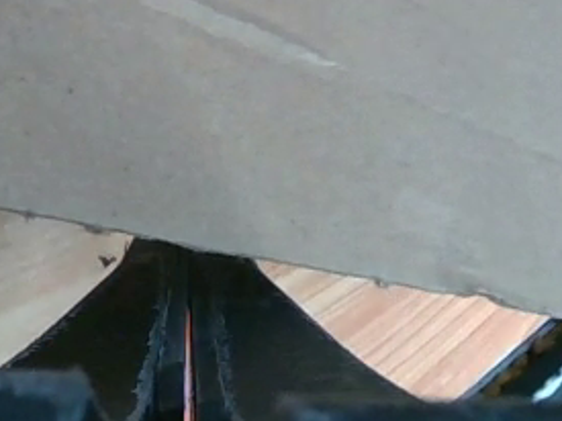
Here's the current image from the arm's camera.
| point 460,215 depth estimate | 16 cm |
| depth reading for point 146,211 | 11 cm |
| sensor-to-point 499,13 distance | 18 cm |
